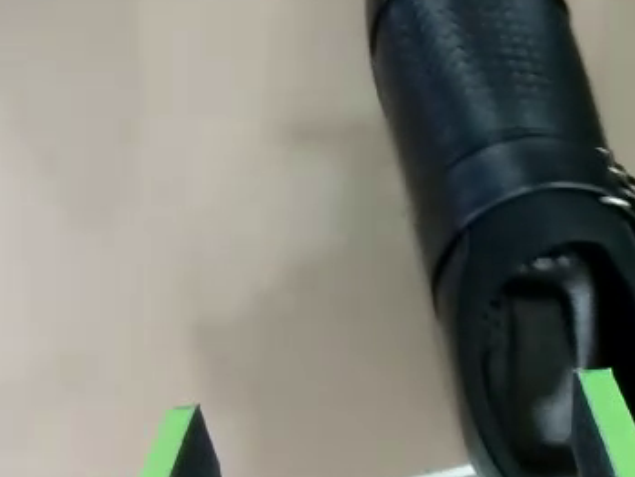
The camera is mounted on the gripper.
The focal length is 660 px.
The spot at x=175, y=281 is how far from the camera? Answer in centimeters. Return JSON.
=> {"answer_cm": 28.5}
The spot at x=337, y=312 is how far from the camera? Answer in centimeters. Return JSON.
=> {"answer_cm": 28.4}
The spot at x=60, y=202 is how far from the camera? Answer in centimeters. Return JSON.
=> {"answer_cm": 28.3}
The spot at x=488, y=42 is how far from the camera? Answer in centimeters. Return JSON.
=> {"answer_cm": 21.6}
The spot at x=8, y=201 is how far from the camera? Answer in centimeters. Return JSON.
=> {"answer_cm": 28.3}
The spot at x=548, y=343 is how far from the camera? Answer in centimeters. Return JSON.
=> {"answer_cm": 20.5}
